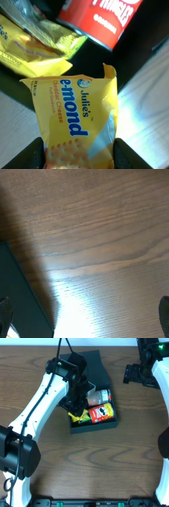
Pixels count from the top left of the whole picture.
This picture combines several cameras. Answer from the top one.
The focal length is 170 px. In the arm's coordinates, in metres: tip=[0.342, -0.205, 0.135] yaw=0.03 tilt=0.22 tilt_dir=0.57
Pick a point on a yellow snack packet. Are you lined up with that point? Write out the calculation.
Yellow snack packet: at (16, 42)
Going straight down, the gripper lands at: (76, 145)
Gap right in the picture ≈ -0.042 m
Gap up in the picture ≈ 0.051 m
Picture right, in the arm's axes = (cos(yaw), sin(yaw)) = (cos(0.03), sin(0.03)) = (1.000, 0.030)
Picture up, in the arm's axes = (-sin(yaw), cos(yaw)) = (-0.030, 1.000)
Move = gap right × picture right + gap up × picture up = -0.042 × (1.000, 0.030) + 0.051 × (-0.030, 1.000) = (-0.044, 0.050) m
Goal = tip + move = (0.342, -0.205) + (-0.044, 0.050) = (0.298, -0.155) m
Length of the move = √((-0.044)² + 0.050²) = 0.067 m
Lined up (within 0.02 m)? 0.067 ≥ 0.02, so no
